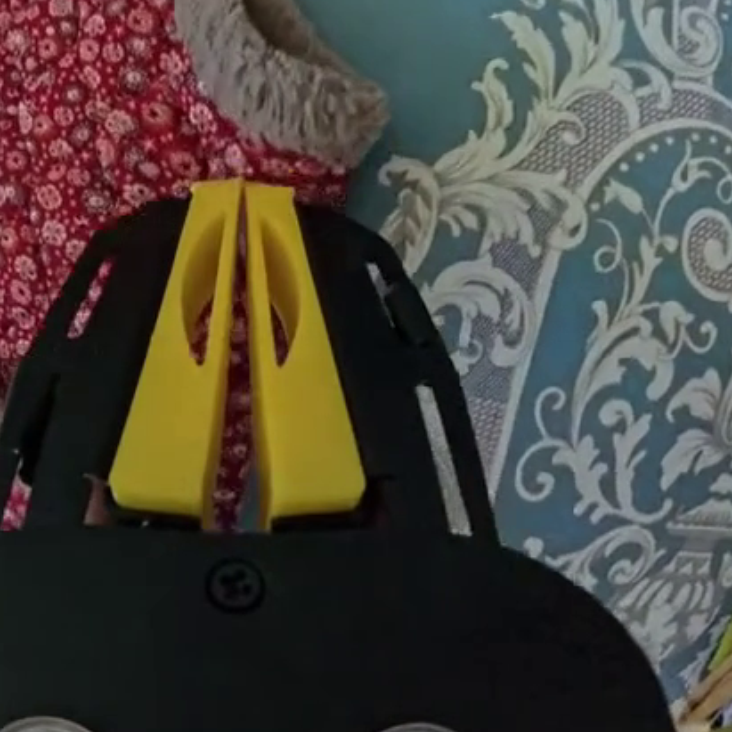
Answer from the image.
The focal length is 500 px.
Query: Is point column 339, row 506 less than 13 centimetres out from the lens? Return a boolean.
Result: True
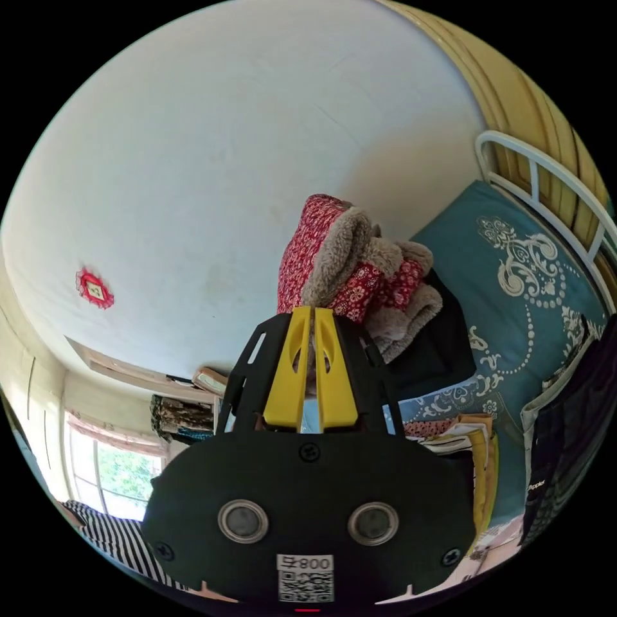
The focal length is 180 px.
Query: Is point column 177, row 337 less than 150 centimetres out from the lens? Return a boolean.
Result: True
